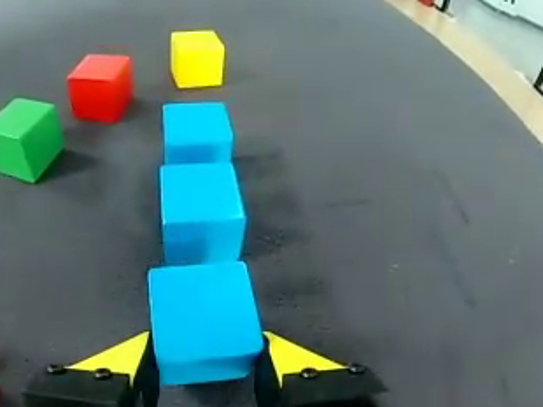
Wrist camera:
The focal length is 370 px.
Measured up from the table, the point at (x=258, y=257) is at 0.0cm.
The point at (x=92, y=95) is 1.6cm above the table.
